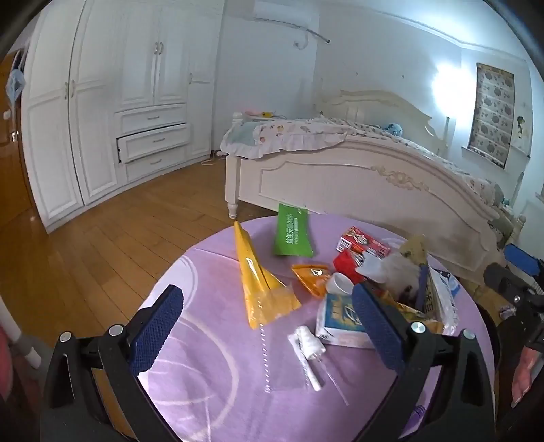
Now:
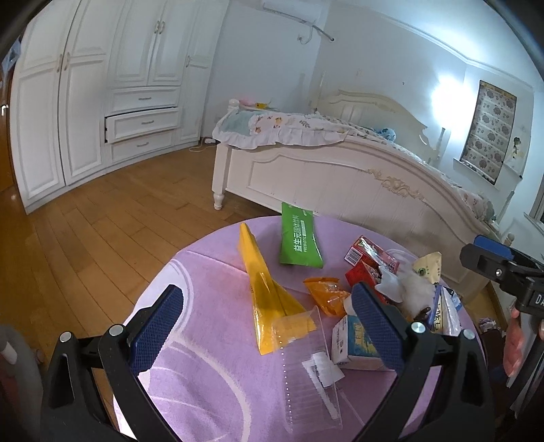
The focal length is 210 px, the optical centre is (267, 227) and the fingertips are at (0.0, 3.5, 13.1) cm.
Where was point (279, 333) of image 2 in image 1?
[267, 311]
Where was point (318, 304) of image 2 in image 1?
[306, 287]
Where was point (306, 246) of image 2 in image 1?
[298, 239]
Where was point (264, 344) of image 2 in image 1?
[254, 320]
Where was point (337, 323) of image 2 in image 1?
[320, 302]
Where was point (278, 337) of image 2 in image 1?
[266, 314]
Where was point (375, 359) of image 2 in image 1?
[353, 333]
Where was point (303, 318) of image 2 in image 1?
[288, 298]
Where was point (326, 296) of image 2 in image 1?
[312, 280]
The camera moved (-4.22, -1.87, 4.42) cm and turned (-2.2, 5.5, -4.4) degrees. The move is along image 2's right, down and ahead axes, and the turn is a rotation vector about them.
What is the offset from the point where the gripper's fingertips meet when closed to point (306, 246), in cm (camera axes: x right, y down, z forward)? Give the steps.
Match in image 1: (298, 239)
Lens distortion: small
Without the rotation = (298, 239) rotated by (2.2, -5.5, 4.4) degrees = (277, 232)
Parallax in x = 277 - 306 = -29 px
Pixels from centre = 277 - 267 = 10 px
Depth = (focal length * move right - pixels from centre * move ahead) / parallax = (210 * (-4.22) - 10 * 4.42) / (-29) = (-886.2 - 44.2) / (-29) = -930.4 / (-29) = 32.1 cm
Right of the camera ~ 6.1 cm
Down from the camera ~ 3.0 cm
Offset = (right, down, depth) - fingertips = (6.1, 3.0, 32.1) - (0.0, 3.5, 13.1) = (6.1, -0.5, 19.0) cm
Between the fingers? no
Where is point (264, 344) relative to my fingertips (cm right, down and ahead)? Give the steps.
Match in image 1: (254, 320)
Lens distortion: large, but it mostly cancels out here
Without the rotation = (254, 320) rotated by (2.2, -5.5, 4.4) degrees = (227, 310)
Parallax in x = 227 - 264 = -37 px
Pixels from centre = 227 - 267 = -40 px
Depth = (focal length * move right - pixels from centre * move ahead) / parallax = (210 * (-4.22) - (-40) * 4.42) / (-37) = (-886.2 - (-176.8)) / (-37) = -709.4 / (-37) = 19.2 cm
Right of the camera ~ -0.3 cm
Down from the camera ~ 12.0 cm
Offset = (right, down, depth) - fingertips = (-0.3, 12.0, 19.2) - (0.0, 3.5, 13.1) = (-0.3, 8.5, 6.1) cm
Between the fingers? no
